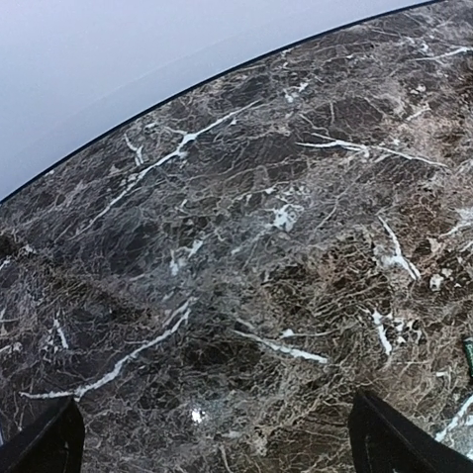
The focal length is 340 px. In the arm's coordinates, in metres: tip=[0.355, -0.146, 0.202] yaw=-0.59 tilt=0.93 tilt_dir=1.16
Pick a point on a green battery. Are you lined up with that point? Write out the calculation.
Green battery: pixel (469, 344)
Spot straight below the gripper: (272, 405)
Error right in the picture ≈ 0.177 m
Error up in the picture ≈ 0.023 m
Picture right, in the arm's axes = (cos(yaw), sin(yaw)) = (cos(-0.59), sin(-0.59)) = (0.831, -0.556)
Picture up, in the arm's axes = (-sin(yaw), cos(yaw)) = (0.556, 0.831)
Move = error right × picture right + error up × picture up = 0.177 × (0.831, -0.556) + 0.023 × (0.556, 0.831) = (0.160, -0.079) m
Target = tip + move = (0.355, -0.146) + (0.160, -0.079) = (0.515, -0.225) m
Length of the move = √(0.160² + (-0.079)²) = 0.178 m
Lined up (within 0.02 m)? 0.178 ≥ 0.02, so no
